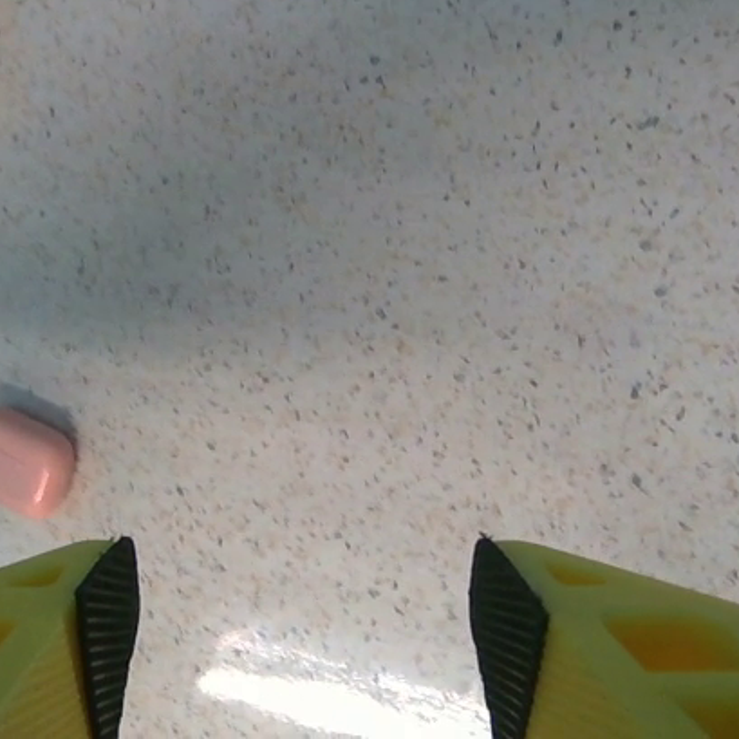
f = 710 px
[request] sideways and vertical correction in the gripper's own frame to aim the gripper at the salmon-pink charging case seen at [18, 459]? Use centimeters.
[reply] It's 13.2 cm to the left and 13.8 cm down.
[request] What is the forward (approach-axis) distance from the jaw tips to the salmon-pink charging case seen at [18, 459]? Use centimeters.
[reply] I'd say 20.0 cm.
